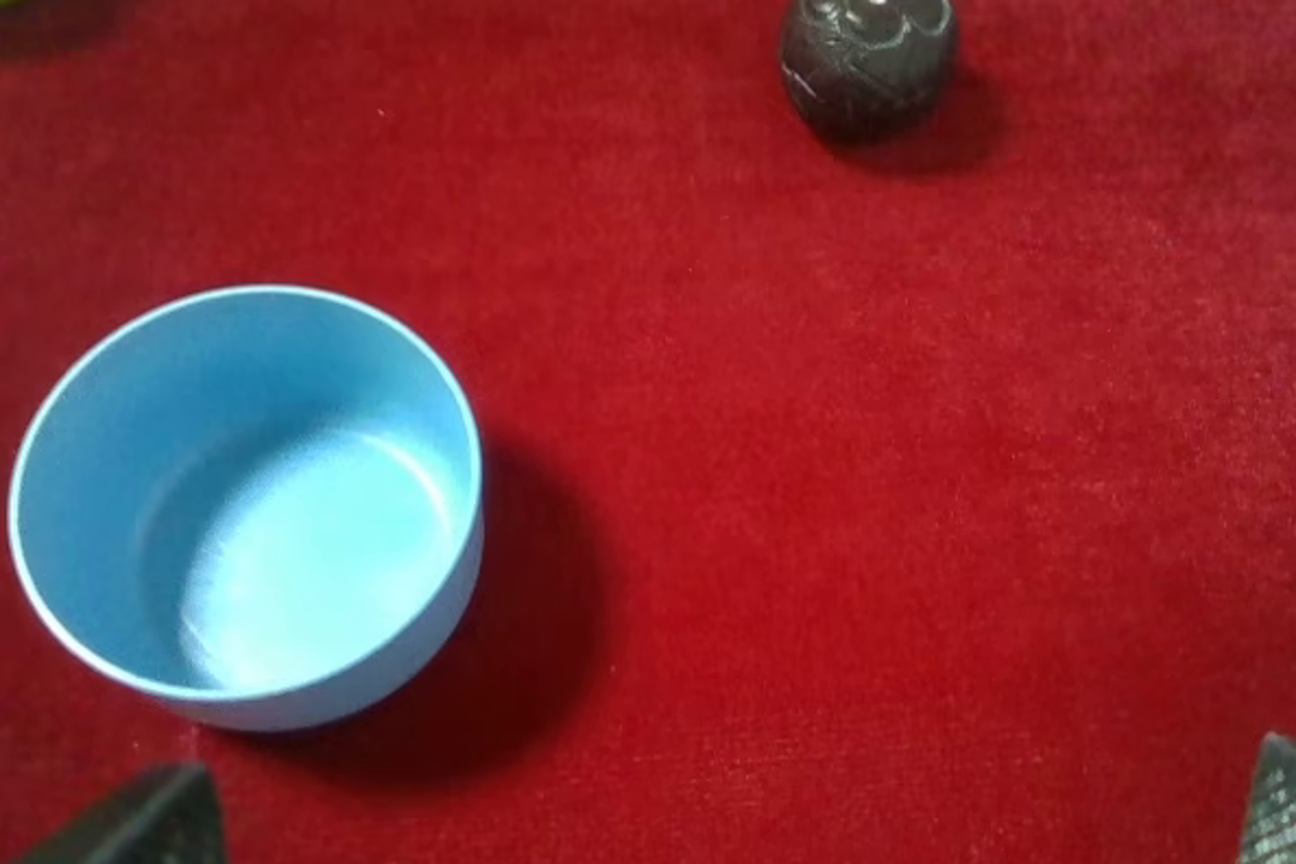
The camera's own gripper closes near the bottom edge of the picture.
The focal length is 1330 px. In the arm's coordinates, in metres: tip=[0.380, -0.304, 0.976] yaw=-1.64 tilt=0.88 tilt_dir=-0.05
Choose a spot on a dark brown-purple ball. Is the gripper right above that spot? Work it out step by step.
Dark brown-purple ball: pixel (865, 44)
Where the gripper would land: below the image
Error right in the image ≈ 0.056 m
Error up in the image ≈ 0.292 m
Image right, in the arm's axes = (cos(yaw), sin(yaw)) = (cos(-1.64), sin(-1.64)) = (-0.069, -0.998)
Image up, in the arm's axes = (-sin(yaw), cos(yaw)) = (0.998, -0.069)
Move = error right * image right + error up * image up = 0.056 * (-0.069, -0.998) + 0.292 * (0.998, -0.069) = (0.288, -0.076) m
New position = tip + move = (0.380, -0.304) + (0.288, -0.076) = (0.668, -0.380) m
Distance to move = sqrt(0.288^2 + (-0.076)^2) = 0.298 m
Lined up (within 0.02 m)? 0.298 >= 0.02, so no
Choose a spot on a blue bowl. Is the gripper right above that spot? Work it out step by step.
Blue bowl: pixel (245, 492)
Where the gripper would land: below the image
Error right in the image ≈ -0.129 m
Error up in the image ≈ 0.157 m
Image right, in the arm's axes = (cos(yaw), sin(yaw)) = (cos(-1.64), sin(-1.64)) = (-0.069, -0.998)
Image up, in the arm's axes = (-sin(yaw), cos(yaw)) = (0.998, -0.069)
Move = error right * image right + error up * image up = -0.129 * (-0.069, -0.998) + 0.157 * (0.998, -0.069) = (0.166, 0.118) m
New position = tip + move = (0.380, -0.304) + (0.166, 0.118) = (0.546, -0.186) m
Distance to move = sqrt(0.166^2 + 0.118^2) = 0.204 m
Lined up (within 0.02 m)? 0.204 >= 0.02, so no
